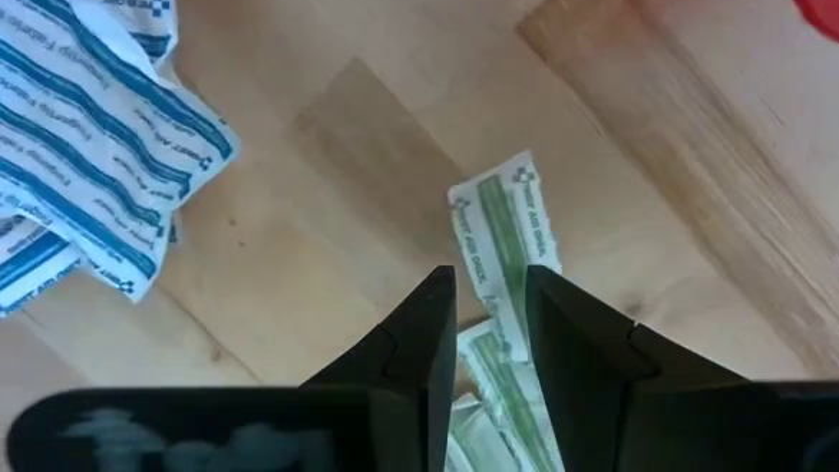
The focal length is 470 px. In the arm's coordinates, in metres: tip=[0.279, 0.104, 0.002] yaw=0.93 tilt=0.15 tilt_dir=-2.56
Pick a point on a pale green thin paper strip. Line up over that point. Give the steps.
Pale green thin paper strip: at (505, 236)
Going straight down, the gripper lands at: (504, 272)
Gap right in the picture ≈ 0.000 m
Gap up in the picture ≈ 0.010 m
Picture right, in the arm's axes = (cos(yaw), sin(yaw)) = (cos(0.93), sin(0.93)) = (0.598, 0.802)
Picture up, in the arm's axes = (-sin(yaw), cos(yaw)) = (-0.802, 0.598)
Move = gap right × picture right + gap up × picture up = 0.000 × (0.598, 0.802) + 0.010 × (-0.802, 0.598) = (-0.008, 0.006) m
Target = tip + move = (0.279, 0.104) + (-0.008, 0.006) = (0.271, 0.110) m
Length of the move = √((-0.008)² + 0.006²) = 0.010 m
Lined up before the move (within 0.02 m)? 0.010 < 0.02, so yes
